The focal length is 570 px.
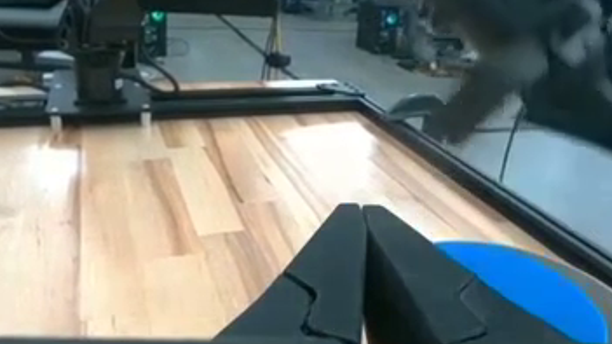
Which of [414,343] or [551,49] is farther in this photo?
[551,49]

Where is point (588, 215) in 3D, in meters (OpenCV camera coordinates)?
(1.239, 0.189, 2.468)

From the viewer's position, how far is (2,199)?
1.732 feet

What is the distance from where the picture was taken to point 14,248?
1.501 ft

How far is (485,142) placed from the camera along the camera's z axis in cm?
330.1

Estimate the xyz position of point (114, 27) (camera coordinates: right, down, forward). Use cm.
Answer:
(-23.1, -17.5, 67.3)

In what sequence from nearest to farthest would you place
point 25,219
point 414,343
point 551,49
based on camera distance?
point 414,343 → point 551,49 → point 25,219

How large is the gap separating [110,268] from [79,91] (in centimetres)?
37.2

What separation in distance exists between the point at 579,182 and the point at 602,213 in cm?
35.1

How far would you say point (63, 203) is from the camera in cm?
53.2

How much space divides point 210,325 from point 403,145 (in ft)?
1.363

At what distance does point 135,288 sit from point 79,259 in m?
0.063

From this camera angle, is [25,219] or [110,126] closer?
[25,219]

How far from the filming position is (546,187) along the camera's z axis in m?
2.736

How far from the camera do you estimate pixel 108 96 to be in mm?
744

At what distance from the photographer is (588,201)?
2602mm

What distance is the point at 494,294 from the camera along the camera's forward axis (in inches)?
2.77
